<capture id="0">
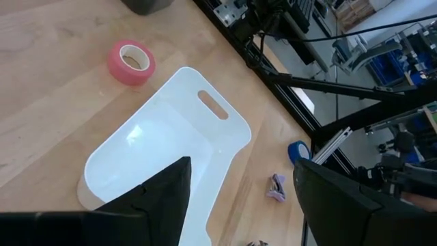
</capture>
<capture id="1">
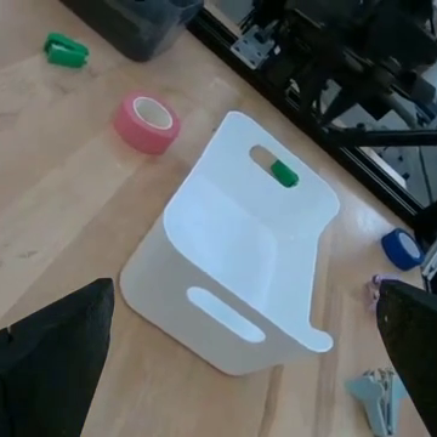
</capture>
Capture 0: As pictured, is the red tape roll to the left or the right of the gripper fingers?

left

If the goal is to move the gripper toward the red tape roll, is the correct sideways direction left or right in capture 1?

left

